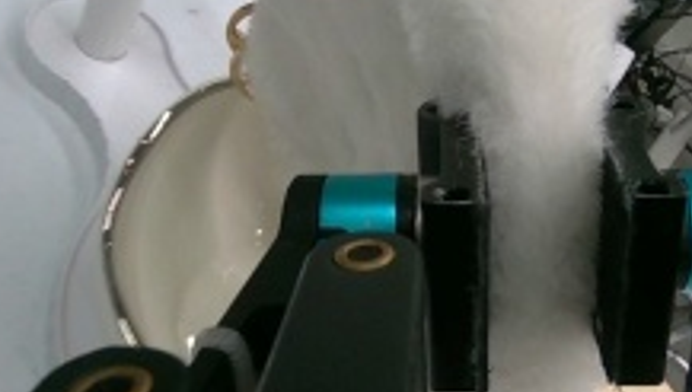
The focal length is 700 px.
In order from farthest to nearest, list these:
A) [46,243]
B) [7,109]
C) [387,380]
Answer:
[7,109] → [46,243] → [387,380]

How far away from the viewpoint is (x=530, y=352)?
4.11 inches

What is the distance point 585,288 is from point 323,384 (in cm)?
5.5

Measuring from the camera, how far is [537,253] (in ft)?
0.33

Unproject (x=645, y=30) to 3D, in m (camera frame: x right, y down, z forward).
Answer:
(0.701, -0.391, 1.529)

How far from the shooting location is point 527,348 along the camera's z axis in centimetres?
10.4

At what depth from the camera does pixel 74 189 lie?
29.1cm

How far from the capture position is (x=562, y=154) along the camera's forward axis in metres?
0.10

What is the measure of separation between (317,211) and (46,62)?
0.24 metres

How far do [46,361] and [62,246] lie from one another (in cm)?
4.4

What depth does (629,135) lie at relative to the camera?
9.5cm

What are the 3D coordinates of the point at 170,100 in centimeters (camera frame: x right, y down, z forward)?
(-7.4, -4.2, 31.7)

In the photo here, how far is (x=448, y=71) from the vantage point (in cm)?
10.5

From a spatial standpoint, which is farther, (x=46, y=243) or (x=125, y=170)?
(x=46, y=243)

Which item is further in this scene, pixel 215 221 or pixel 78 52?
pixel 78 52

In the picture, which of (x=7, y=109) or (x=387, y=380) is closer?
(x=387, y=380)

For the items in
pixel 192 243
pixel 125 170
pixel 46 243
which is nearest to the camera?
pixel 125 170

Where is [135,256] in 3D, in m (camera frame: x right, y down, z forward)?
(-0.060, 0.018, 0.217)

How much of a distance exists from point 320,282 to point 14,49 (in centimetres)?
28.7

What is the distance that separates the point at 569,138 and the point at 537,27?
0.056 feet

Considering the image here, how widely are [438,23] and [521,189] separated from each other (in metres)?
0.03

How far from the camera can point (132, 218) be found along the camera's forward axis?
0.22m

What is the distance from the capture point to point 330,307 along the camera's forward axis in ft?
0.23
